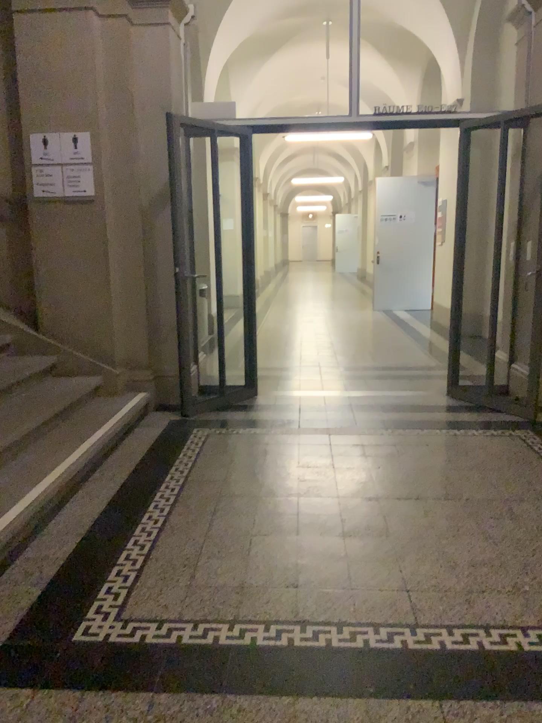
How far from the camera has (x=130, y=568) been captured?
2.37 metres

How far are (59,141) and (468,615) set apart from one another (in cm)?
383

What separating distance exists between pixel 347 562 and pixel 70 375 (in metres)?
2.66

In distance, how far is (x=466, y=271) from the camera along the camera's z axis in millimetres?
4602

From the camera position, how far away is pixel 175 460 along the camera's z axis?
3.55 metres

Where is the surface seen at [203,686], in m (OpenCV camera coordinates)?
(-0.19, 0.96, 1.73)

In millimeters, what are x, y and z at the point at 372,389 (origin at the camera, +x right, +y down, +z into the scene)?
(853, 300, 4992)

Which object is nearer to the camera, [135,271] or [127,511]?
[127,511]

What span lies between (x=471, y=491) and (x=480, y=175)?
2513 mm

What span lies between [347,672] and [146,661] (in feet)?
1.99

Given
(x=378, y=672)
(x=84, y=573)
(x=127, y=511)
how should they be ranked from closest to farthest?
(x=378, y=672) → (x=84, y=573) → (x=127, y=511)

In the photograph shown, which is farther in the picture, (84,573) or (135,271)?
(135,271)

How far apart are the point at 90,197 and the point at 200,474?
216 cm

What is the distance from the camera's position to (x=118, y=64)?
4.25m

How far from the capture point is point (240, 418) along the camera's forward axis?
4.36 meters

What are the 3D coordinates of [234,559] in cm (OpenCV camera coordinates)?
(-14, 83, 243)

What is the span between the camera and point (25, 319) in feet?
14.9

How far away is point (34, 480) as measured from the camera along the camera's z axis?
2.88 metres

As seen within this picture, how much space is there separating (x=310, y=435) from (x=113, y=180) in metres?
2.28

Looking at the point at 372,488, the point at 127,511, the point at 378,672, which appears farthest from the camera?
the point at 372,488

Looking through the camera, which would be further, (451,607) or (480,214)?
(480,214)

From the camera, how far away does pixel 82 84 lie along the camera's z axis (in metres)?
4.09

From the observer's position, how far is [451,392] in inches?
190
